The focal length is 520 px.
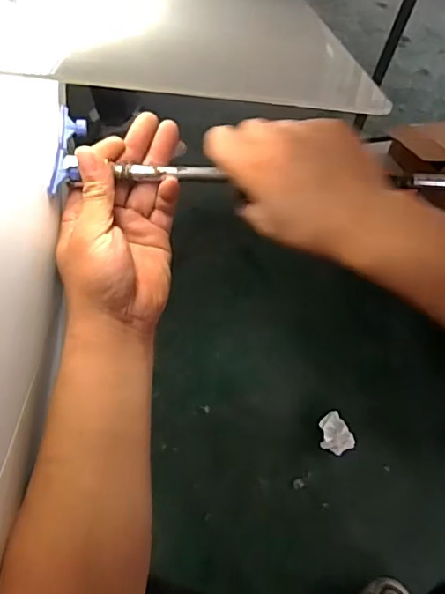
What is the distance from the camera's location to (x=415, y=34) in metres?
2.38

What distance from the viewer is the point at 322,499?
0.96 m

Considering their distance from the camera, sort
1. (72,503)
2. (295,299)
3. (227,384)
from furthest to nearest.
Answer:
(295,299) → (227,384) → (72,503)

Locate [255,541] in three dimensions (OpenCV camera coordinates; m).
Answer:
(0.056, 0.422, 0.923)

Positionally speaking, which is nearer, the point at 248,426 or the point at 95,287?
the point at 95,287

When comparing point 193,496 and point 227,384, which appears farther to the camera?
point 227,384

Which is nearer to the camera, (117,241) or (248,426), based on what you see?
(117,241)

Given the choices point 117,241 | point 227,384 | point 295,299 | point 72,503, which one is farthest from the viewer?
point 295,299

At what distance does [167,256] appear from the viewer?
41.8cm

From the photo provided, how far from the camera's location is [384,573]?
87.8 centimetres

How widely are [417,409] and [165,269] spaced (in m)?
0.88

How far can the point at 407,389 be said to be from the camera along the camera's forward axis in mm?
1134

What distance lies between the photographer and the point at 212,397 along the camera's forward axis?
107.0 cm

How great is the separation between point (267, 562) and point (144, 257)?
0.70 m

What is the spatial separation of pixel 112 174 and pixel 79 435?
0.612ft

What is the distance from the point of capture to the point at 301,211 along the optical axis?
14.25 inches

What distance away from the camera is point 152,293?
1.292ft

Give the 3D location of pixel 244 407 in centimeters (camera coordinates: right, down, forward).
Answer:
(4.4, 22.3, 107.0)

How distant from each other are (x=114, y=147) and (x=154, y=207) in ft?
0.18

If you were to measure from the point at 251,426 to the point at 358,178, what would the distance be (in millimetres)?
764

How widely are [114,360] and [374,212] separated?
20.4 centimetres

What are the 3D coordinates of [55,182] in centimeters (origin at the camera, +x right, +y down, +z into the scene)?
(-12.6, -8.6, 39.0)

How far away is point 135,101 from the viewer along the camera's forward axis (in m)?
1.39
